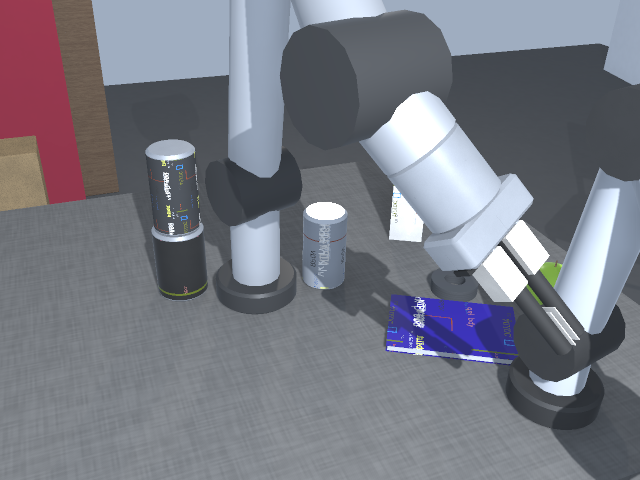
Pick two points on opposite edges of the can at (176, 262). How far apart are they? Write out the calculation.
Real span: about 7.3 cm
Opposite edges: (155, 264), (205, 261)
Span in pixels = sqrt((205 - 155)^2 + (264 - 261)^2) = 50 px
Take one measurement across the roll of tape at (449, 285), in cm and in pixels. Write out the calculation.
Real span: about 6.8 cm
Opposite edges: (431, 281), (476, 291)
Span in pixels = sqrt((476 - 431)^2 + (291 - 281)^2) = 46 px
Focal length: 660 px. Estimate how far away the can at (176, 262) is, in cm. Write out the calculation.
Depth = focal length * real span / span in pixels = 660 * 7.3 / 50 = 96.4 cm
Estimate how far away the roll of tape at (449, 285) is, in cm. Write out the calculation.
Depth = focal length * real span / span in pixels = 660 * 6.8 / 46 = 97.6 cm
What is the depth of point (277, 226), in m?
0.931
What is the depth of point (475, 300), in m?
0.996
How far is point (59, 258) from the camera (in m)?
1.072
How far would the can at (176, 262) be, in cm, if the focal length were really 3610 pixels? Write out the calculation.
Depth = focal length * real span / span in pixels = 3610 * 7.3 / 50 = 527.1 cm
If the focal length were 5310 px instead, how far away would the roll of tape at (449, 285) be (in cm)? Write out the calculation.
Depth = focal length * real span / span in pixels = 5310 * 6.8 / 46 = 785.0 cm
